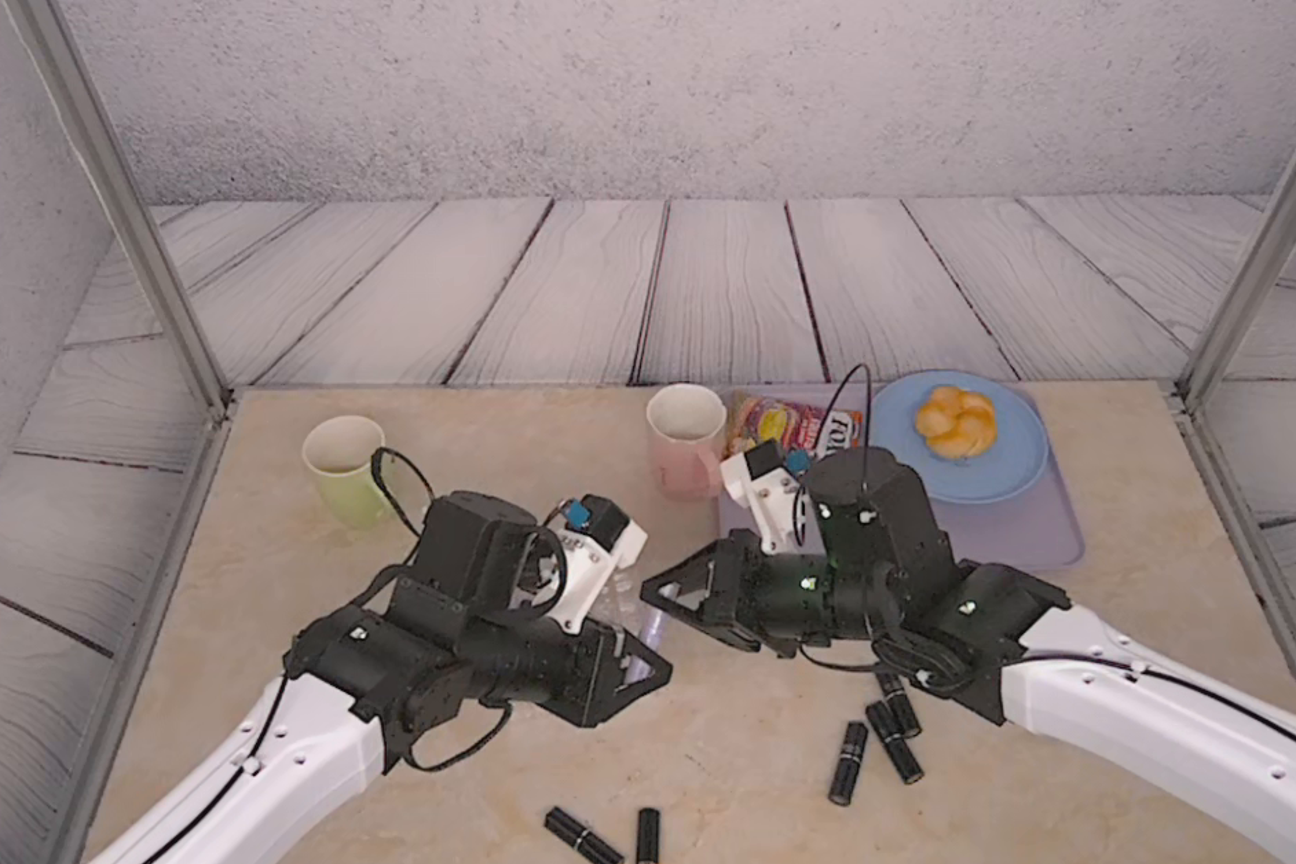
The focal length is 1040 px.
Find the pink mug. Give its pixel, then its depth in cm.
(683, 421), 107.2 cm
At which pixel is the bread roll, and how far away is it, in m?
(956, 424), 1.150 m
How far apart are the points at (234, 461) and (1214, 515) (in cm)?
108.2
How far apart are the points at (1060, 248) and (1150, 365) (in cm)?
23.5
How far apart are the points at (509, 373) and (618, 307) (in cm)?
16.9
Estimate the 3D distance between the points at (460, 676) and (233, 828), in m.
0.153
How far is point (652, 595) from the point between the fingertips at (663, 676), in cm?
6.4
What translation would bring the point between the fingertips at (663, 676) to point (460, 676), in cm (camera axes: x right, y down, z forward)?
-11.9, -3.3, -16.5
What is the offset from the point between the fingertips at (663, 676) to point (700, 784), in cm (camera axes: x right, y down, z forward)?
3.5, 12.9, 16.3
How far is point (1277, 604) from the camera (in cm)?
108.5
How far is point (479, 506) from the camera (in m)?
0.628
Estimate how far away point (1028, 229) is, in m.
1.107
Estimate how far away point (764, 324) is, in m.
1.198
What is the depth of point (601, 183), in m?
1.065
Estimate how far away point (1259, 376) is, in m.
1.166
